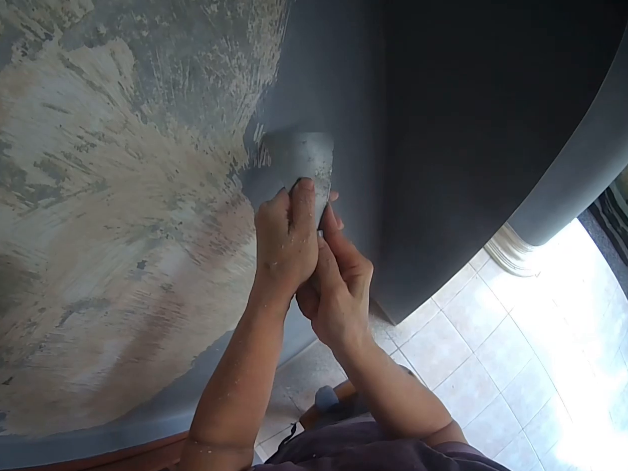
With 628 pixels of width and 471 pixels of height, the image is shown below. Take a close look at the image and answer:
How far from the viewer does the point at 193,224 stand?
29.2 cm

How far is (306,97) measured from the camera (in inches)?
10.63

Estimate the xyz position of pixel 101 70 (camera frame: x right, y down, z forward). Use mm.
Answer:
(-118, -101, 130)

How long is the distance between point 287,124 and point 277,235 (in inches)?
4.29

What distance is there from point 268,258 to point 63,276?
7.46 inches

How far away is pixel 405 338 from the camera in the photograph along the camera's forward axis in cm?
147.1

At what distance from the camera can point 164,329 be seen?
1.326 ft

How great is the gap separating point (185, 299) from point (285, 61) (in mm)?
325

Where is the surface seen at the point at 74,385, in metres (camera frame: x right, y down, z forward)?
(-0.378, 0.245, 0.342)

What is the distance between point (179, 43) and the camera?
0.154m

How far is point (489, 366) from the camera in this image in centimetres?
134.4

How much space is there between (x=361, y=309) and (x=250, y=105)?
198 millimetres

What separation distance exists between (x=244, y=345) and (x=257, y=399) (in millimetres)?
68

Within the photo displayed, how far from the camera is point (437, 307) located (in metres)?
1.500

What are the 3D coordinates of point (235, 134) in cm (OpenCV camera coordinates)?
(-6.4, -8.7, 24.7)

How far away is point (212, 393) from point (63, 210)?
0.744 ft

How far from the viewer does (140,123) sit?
176 millimetres

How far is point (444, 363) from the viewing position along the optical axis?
140.3 cm
